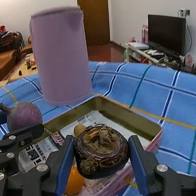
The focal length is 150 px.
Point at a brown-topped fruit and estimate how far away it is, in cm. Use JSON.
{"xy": [101, 152], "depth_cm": 10.1}
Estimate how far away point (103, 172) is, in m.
0.098
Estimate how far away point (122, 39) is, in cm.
340.5
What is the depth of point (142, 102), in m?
0.328
